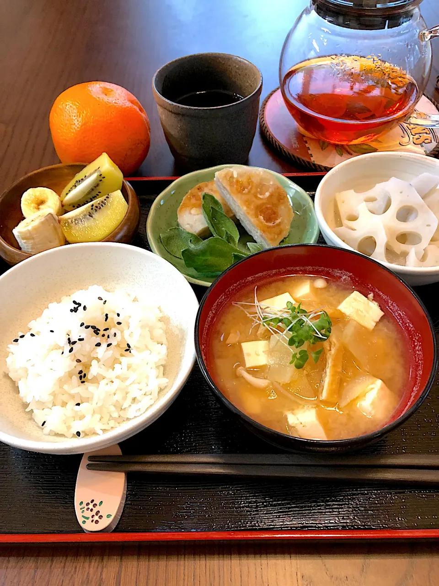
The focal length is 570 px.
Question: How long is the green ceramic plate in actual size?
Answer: 12.3 centimetres

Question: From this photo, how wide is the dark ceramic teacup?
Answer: 8.6 centimetres

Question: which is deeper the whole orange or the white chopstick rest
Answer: The whole orange

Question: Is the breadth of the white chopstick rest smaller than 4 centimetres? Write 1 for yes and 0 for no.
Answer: 1

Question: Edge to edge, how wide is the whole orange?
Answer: 7.8 centimetres

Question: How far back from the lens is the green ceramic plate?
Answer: 43.3 centimetres

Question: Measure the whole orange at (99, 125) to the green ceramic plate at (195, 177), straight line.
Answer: 8.1 centimetres

